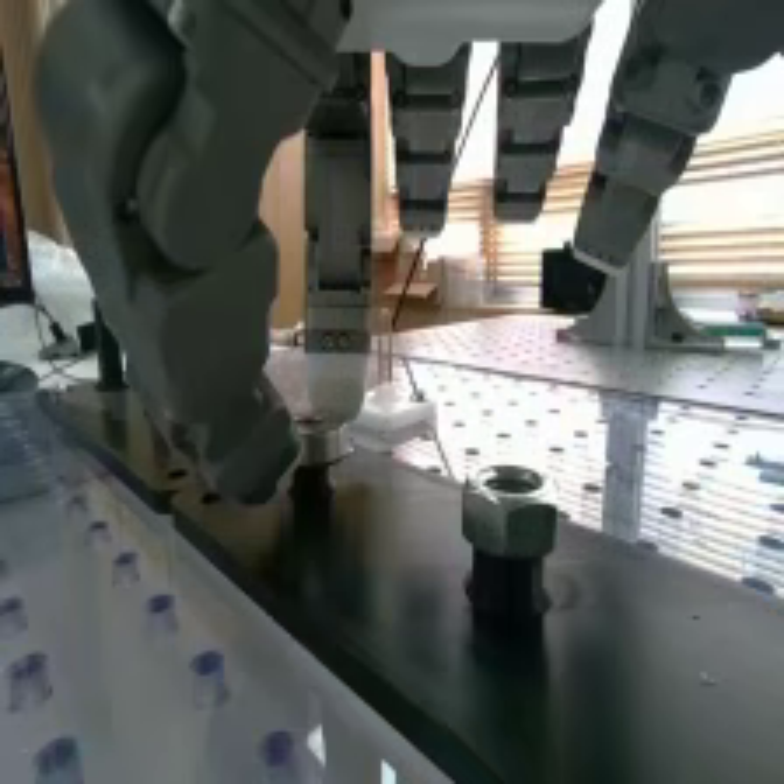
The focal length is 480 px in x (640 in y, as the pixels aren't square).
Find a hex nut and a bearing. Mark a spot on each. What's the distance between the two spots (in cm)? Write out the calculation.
Hex nut: pixel (509, 512), depth ≈ 9.1 cm
Bearing: pixel (320, 446), depth ≈ 13.9 cm
Gap across the image ≈ 4.4 cm
Depth gap = 13.9 − 9.1 = 4.8 cm
Straight-line distance = √(gap across the image² + depth gap²) = √(4.4² + 4.8²) = 6.5 cm
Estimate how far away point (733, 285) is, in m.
2.095
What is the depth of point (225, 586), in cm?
11.6
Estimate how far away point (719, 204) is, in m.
2.148
